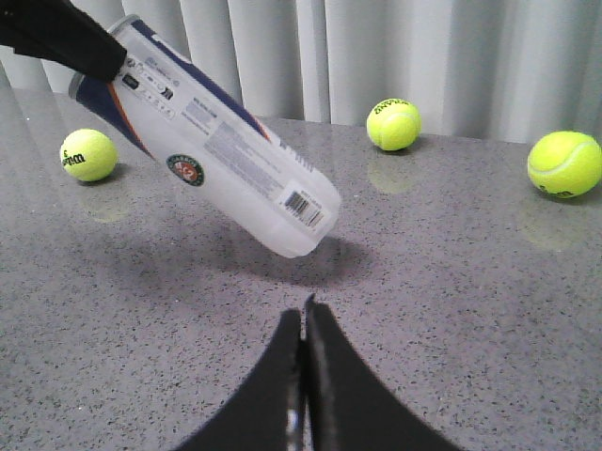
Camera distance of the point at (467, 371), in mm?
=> Close to 311 mm.
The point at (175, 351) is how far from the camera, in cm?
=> Around 35.0 cm.
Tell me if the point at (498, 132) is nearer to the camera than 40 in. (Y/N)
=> Y.
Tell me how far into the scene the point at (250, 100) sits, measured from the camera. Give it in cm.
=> 79.3 cm from the camera.
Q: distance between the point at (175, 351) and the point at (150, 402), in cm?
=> They're about 4.3 cm apart.
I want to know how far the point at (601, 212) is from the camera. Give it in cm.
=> Estimated at 45.4 cm.
